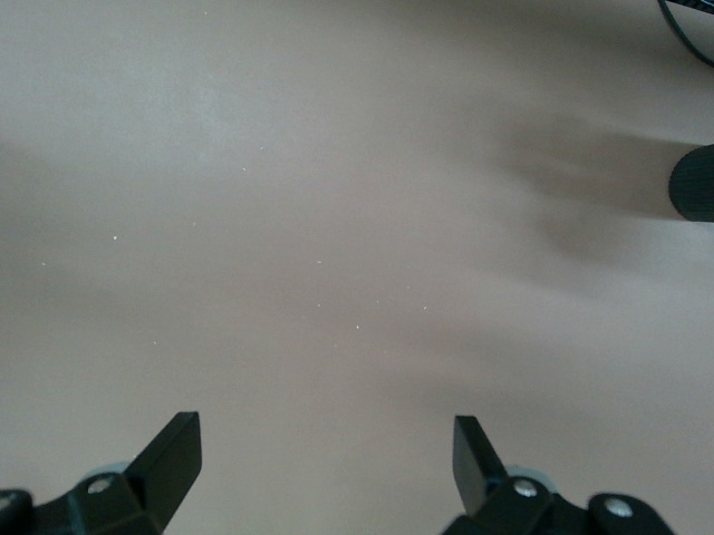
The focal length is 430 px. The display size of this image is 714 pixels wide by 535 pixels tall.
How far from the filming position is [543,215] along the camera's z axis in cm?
54.9

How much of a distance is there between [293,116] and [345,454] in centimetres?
45.6

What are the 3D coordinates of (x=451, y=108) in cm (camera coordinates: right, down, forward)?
(11.3, -19.8, 53.0)

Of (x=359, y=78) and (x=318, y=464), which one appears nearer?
(x=359, y=78)

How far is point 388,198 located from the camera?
547 mm

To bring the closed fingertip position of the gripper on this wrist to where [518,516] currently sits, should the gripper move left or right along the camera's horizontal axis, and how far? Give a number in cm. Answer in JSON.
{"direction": "right", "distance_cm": 4.6}

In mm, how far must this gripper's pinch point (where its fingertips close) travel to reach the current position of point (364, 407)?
444

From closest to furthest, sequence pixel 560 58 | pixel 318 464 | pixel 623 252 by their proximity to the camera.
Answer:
pixel 560 58, pixel 623 252, pixel 318 464

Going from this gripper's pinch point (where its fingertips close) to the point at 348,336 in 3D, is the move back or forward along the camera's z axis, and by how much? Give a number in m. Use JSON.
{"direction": "forward", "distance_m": 0.410}

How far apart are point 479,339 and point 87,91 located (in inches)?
23.14

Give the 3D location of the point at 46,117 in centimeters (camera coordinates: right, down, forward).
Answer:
(-39.1, -18.9, 53.3)

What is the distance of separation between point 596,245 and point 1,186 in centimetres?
76.7

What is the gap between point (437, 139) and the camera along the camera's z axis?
0.54 meters

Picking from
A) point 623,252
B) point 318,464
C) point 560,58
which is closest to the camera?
point 560,58

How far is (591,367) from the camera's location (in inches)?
22.80

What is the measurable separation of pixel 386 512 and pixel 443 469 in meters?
0.10

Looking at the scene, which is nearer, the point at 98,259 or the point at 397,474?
the point at 98,259

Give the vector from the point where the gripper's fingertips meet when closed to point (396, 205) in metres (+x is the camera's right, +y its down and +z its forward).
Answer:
(0.057, -0.140, 0.384)

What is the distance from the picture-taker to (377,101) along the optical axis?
529 mm

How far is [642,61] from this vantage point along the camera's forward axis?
0.52m

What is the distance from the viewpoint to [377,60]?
522 mm

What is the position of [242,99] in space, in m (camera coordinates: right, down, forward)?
(-0.144, -0.209, 0.529)

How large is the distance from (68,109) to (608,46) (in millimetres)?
668

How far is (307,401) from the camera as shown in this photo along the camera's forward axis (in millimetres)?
588

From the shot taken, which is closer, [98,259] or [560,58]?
[560,58]

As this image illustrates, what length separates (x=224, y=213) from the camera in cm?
55.0

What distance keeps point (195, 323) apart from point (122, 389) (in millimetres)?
142
